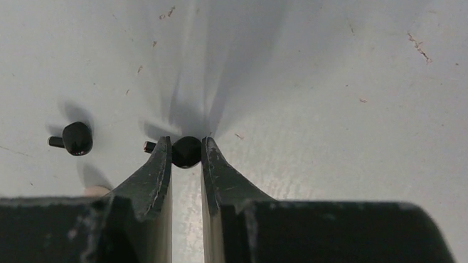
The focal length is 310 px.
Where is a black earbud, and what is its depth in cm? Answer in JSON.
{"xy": [75, 141], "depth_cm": 16.1}
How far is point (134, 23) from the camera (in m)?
0.133
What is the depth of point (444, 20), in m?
0.105
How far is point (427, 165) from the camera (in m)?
0.133
